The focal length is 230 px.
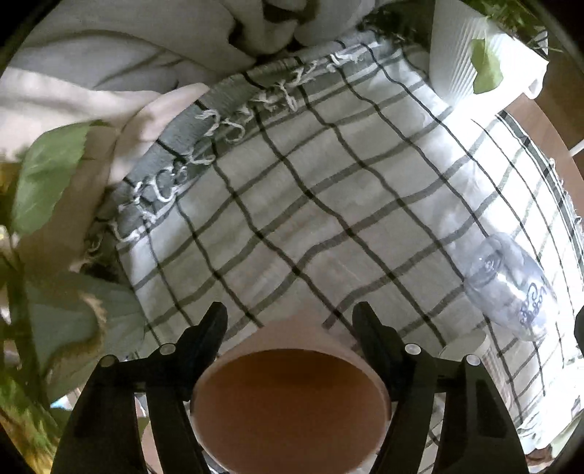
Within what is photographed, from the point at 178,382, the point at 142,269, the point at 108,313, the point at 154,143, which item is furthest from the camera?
the point at 142,269

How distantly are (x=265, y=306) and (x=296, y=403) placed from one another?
138 millimetres

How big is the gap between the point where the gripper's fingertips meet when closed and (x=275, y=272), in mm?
72

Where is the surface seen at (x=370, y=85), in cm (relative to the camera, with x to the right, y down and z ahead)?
(9.8, -19.7, 20.7)

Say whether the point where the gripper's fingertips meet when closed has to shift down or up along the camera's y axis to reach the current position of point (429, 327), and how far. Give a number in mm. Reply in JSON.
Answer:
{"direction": "down", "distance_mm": 39}

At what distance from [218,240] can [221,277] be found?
36 millimetres

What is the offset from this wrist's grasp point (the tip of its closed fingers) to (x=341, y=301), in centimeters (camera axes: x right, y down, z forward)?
(4.5, 1.2, 5.6)

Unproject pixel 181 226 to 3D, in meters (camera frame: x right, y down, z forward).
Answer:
(-0.118, -0.023, 0.226)

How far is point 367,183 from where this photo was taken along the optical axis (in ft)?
0.639

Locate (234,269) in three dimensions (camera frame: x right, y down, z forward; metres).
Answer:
(-0.052, 0.021, 0.208)

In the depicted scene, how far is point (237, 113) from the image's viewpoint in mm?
207

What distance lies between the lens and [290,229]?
7.97 inches

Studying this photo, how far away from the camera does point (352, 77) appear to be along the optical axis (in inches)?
8.31

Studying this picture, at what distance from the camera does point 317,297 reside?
0.191 m

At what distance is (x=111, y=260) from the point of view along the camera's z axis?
0.226m

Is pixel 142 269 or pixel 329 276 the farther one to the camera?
pixel 142 269

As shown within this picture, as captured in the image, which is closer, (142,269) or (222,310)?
(222,310)

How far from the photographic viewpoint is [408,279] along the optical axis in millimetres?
177

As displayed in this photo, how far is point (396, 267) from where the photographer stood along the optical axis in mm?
181

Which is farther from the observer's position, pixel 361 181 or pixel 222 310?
pixel 361 181

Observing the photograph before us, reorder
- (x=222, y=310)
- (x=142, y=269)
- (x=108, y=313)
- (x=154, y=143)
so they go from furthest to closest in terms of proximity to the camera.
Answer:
(x=142, y=269), (x=154, y=143), (x=108, y=313), (x=222, y=310)

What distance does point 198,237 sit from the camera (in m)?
0.220

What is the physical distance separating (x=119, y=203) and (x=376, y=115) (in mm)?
312

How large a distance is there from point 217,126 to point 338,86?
5.89 inches

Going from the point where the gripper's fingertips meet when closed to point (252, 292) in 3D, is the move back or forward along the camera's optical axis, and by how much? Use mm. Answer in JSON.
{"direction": "forward", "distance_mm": 71}

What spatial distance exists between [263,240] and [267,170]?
0.071 m

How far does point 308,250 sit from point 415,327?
122mm
